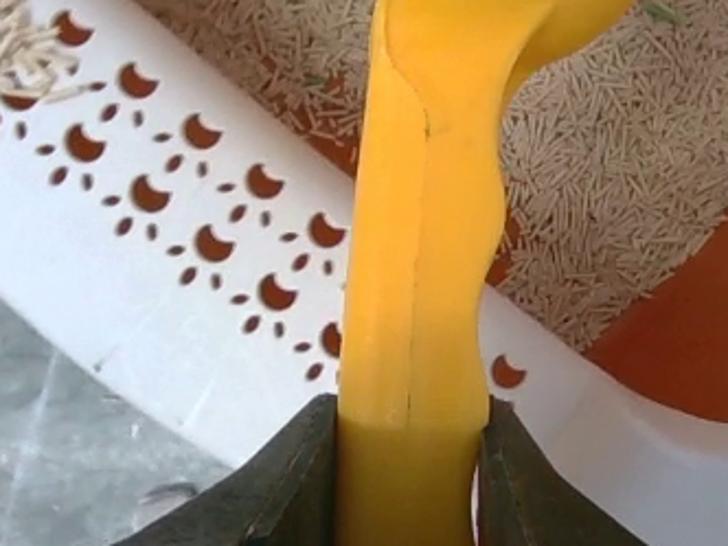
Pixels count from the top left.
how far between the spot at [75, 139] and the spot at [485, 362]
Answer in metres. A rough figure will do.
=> I get 0.09 m.
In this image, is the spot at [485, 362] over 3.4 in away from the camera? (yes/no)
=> yes
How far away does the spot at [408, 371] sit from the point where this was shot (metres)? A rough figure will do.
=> Its depth is about 0.12 m.
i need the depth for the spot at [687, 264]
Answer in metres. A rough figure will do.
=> I'd estimate 0.27 m.
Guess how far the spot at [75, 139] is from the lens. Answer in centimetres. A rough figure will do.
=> Roughly 18 cm.
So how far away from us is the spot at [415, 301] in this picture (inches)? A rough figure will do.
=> Around 5 in.
